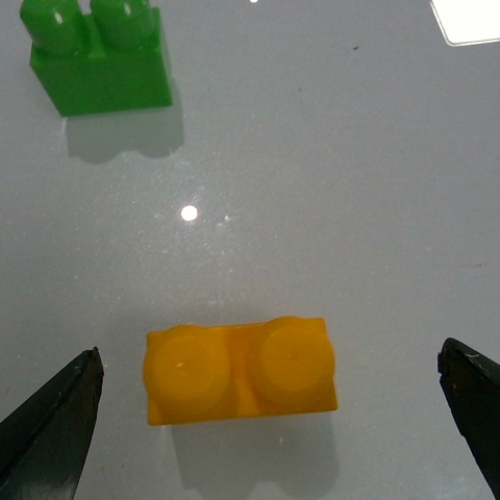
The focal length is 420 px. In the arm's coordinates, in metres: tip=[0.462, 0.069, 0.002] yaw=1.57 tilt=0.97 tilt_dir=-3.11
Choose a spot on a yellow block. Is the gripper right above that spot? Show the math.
Yellow block: at (242, 371)
Where the gripper would land: (251, 368)
Offset right in the image ≈ -0.002 m
Offset up in the image ≈ 0.000 m
Image right, in the arm's axes = (cos(yaw), sin(yaw)) = (cos(1.57), sin(1.57)) = (0.001, 1.000)
Image up, in the arm's axes = (-sin(yaw), cos(yaw)) = (-1.000, 0.001)
Move = offset right × image right + offset up × image up = -0.002 × (0.001, 1.000) + 0.000 × (-1.000, 0.001) = (0.000, -0.002) m
Target = tip + move = (0.462, 0.069) + (0.000, -0.002) = (0.462, 0.067) m
Length of the move = √(0.000² + (-0.002)²) = 0.002 m
Lined up (within 0.02 m)? 0.002 < 0.02, so yes
